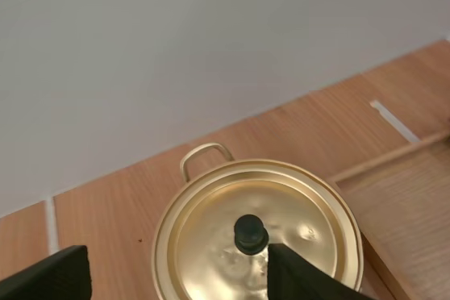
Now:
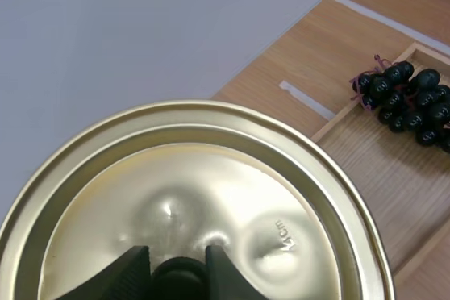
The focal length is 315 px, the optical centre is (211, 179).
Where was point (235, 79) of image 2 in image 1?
[328, 88]
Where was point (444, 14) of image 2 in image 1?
out of view
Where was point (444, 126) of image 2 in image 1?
out of view
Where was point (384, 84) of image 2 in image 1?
out of view
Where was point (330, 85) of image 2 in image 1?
[424, 115]
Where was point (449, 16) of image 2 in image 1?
out of view
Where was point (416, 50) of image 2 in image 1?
out of view
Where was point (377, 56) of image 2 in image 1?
out of view
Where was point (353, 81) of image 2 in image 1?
out of view
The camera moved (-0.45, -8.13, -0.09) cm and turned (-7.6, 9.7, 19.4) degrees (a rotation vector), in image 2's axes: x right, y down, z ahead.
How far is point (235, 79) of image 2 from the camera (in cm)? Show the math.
In image 1: (328, 88)
Lens distortion: small
Without the rotation = (328, 88) rotated by (7.6, -9.7, -19.4) degrees = (232, 20)
Parallax in y = 20 − 79 = -59 px
Pixels from centre = 20 − 179 = -159 px
Depth = (focal length × move down − pixels from centre × move ahead) / parallax = (315 × (-8.13) − (-159) × (-0.09)) / (-59) = (-2560.95 − 14.31) / (-59) = -2575.26 / (-59) = 43.6 cm
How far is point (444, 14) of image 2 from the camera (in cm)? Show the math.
In image 1: out of view, so can't triangulate
Depth by eye ≈ 40.7 cm
